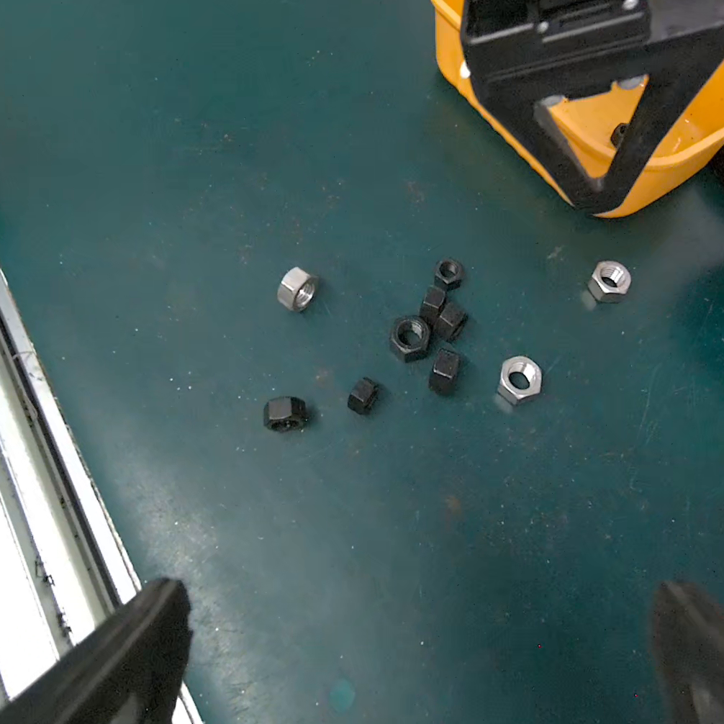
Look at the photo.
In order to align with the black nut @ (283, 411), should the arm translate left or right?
left
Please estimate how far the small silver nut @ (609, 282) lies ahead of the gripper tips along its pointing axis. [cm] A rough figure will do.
25
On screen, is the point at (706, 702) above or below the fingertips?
below
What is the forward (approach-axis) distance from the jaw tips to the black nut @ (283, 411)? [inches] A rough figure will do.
6
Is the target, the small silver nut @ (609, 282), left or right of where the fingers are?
right
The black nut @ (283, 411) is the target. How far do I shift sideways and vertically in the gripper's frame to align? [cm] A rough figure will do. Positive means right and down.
(-7, 7)
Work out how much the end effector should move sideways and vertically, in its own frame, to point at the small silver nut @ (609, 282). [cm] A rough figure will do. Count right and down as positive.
(14, 3)
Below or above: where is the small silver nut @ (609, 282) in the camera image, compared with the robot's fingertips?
above
